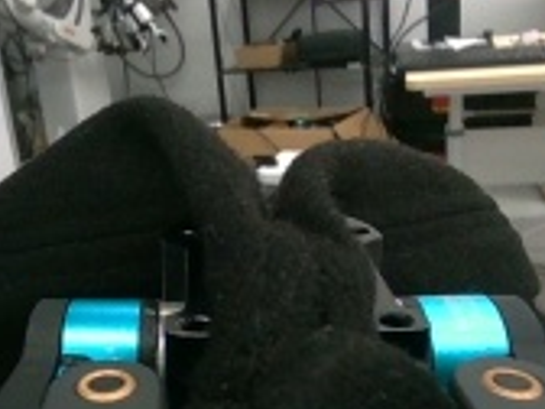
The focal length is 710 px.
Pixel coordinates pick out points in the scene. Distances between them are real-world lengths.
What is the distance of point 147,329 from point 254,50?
3.158m

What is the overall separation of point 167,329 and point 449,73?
4.751ft

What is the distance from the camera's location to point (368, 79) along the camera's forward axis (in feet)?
9.659

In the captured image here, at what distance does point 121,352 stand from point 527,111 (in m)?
1.922

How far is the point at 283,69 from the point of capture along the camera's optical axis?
3108 millimetres

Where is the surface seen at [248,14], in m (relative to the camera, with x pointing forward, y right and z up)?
(3.286, -0.122, 0.863)

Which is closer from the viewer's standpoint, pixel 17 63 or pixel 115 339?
pixel 115 339

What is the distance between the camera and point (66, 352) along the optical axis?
87mm

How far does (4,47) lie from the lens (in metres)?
2.873

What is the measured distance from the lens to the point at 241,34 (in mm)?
3318

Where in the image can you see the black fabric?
(283, 394)

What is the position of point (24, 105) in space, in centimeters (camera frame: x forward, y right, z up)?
(306.6, -110.9, 44.2)

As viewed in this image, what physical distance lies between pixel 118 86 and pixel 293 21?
0.950 m

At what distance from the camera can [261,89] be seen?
336.2 centimetres

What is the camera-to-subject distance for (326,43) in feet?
9.760

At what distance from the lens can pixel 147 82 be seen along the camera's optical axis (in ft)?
11.467
